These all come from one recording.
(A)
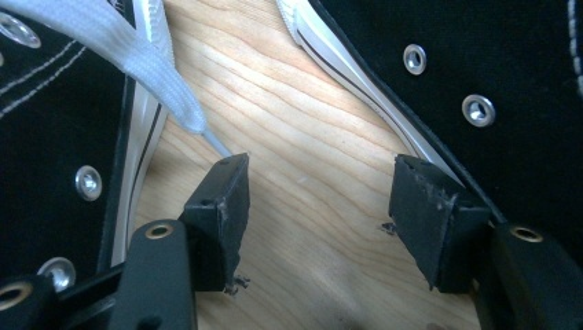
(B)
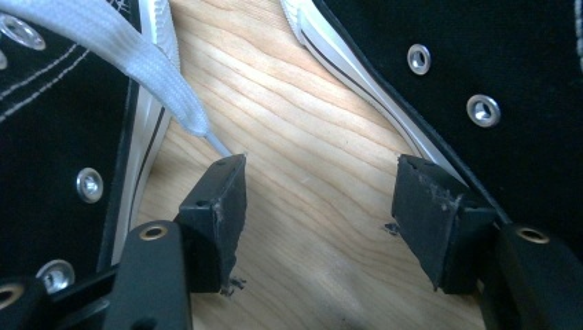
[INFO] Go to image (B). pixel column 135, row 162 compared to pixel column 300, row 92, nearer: pixel column 135, row 162
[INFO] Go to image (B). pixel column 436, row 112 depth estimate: 81 mm
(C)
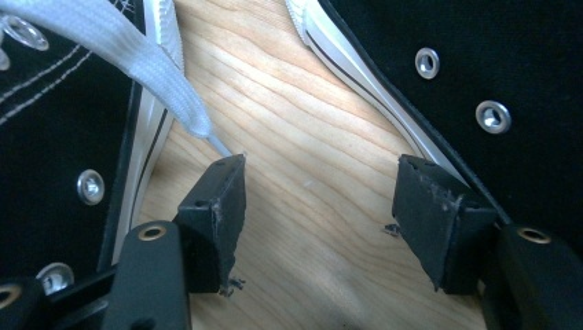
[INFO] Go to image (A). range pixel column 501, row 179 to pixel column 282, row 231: 67 mm
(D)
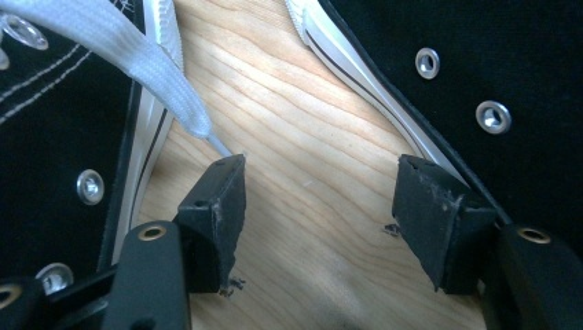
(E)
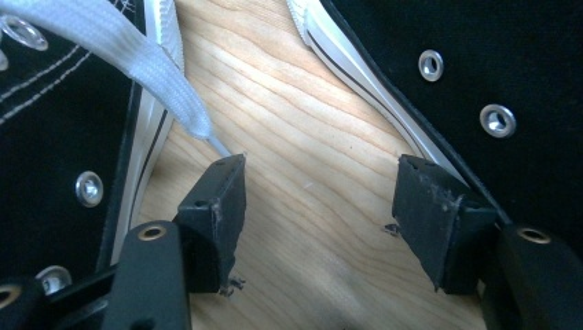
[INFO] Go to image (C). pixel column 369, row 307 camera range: 93 mm
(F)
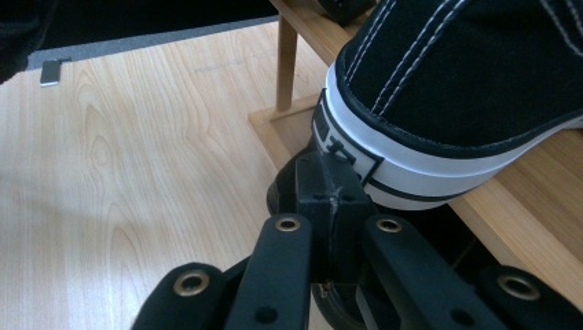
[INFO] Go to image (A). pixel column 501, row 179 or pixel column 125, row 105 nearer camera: pixel column 501, row 179
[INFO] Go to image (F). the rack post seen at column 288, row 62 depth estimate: 326 mm
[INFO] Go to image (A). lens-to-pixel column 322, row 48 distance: 125 mm
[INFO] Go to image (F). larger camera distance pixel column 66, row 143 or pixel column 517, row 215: pixel column 66, row 143
